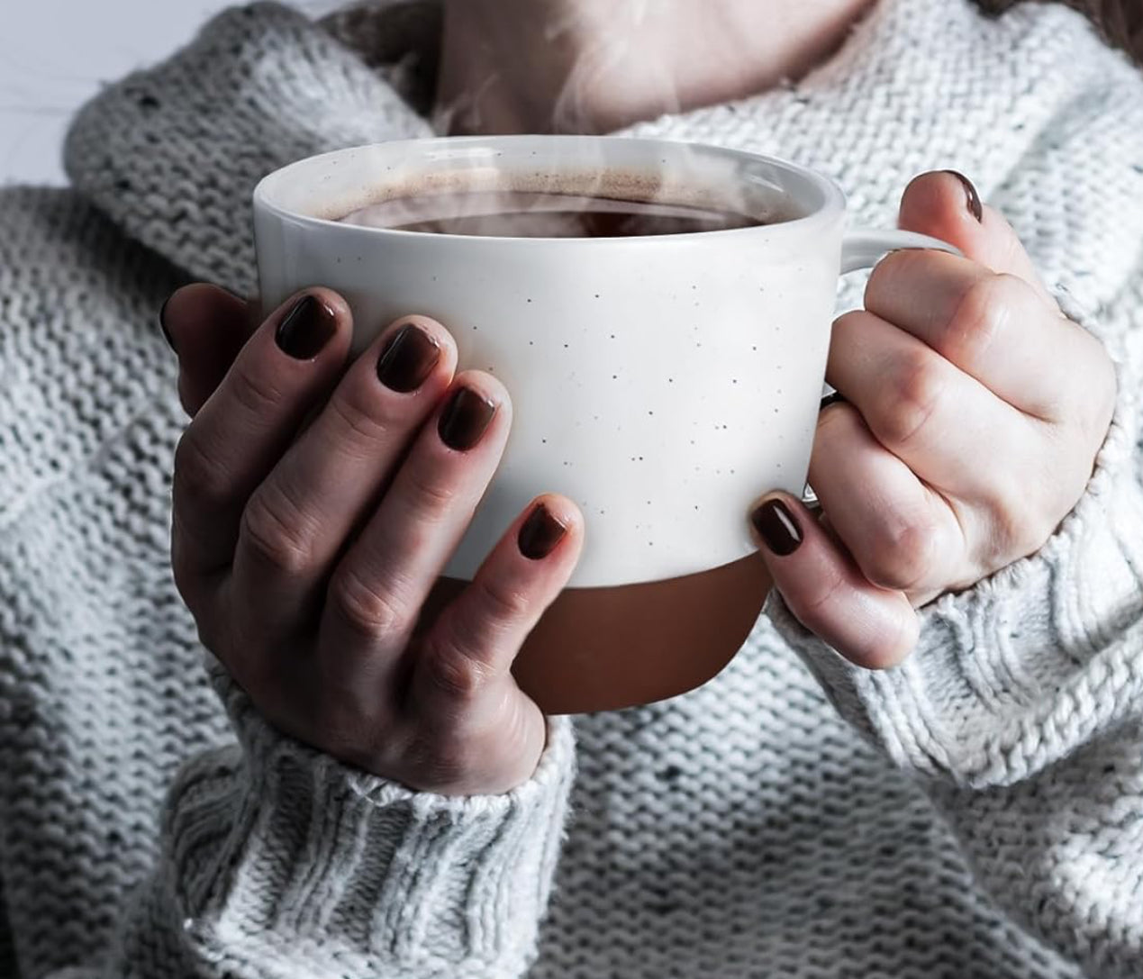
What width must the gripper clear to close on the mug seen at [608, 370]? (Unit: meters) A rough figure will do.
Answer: 0.11 meters
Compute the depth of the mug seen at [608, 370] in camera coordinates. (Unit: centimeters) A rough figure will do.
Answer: That's 38 centimeters.
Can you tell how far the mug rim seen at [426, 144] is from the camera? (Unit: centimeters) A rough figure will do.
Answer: Maybe 44 centimeters.
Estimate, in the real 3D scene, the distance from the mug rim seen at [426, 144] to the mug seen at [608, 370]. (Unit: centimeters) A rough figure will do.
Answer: It's about 9 centimeters.
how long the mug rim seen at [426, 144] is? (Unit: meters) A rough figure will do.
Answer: Around 0.12 meters long.
